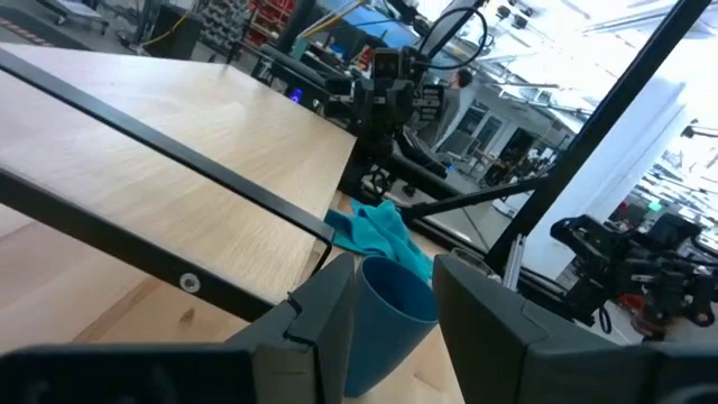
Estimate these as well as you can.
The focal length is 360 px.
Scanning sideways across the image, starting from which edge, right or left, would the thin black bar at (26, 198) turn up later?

right

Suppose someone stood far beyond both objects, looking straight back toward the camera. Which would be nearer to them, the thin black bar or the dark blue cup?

the dark blue cup

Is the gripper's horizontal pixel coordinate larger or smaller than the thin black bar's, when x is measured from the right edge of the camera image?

smaller

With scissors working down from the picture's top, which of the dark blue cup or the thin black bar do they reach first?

the thin black bar

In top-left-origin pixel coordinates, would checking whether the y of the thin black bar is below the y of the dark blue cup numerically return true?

yes

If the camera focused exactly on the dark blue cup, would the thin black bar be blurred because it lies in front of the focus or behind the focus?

in front of the focus

